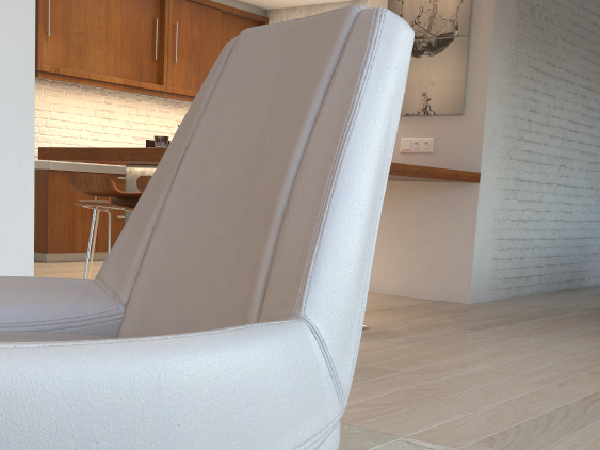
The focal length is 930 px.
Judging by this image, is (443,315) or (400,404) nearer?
(400,404)

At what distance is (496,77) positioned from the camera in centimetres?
672

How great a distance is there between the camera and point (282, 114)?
158 centimetres

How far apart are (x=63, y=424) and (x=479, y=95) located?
6035mm

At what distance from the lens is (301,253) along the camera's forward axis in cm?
138

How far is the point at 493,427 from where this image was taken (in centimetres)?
292

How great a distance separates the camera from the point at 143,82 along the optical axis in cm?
951

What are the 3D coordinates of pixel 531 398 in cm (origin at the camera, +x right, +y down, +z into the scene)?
(85, 64, 341)

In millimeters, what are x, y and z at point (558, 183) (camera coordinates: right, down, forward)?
(2119, -318, 7886)

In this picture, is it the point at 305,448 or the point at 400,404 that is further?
the point at 400,404

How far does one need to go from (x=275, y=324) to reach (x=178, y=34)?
29.6 feet

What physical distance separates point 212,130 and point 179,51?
8.47 meters

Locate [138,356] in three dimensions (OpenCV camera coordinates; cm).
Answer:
(-18, 14, 99)

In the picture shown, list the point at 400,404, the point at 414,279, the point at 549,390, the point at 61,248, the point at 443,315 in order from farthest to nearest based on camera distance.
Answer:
the point at 61,248, the point at 414,279, the point at 443,315, the point at 549,390, the point at 400,404

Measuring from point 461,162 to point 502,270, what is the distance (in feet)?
3.07

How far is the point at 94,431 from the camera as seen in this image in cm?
94

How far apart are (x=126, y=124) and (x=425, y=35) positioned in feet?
13.5

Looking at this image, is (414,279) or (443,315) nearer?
(443,315)

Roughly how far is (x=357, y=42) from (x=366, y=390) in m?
2.06

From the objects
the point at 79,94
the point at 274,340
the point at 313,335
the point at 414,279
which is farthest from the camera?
the point at 79,94

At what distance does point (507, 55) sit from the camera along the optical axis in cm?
685

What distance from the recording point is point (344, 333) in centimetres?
138

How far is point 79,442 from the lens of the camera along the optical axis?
924 mm
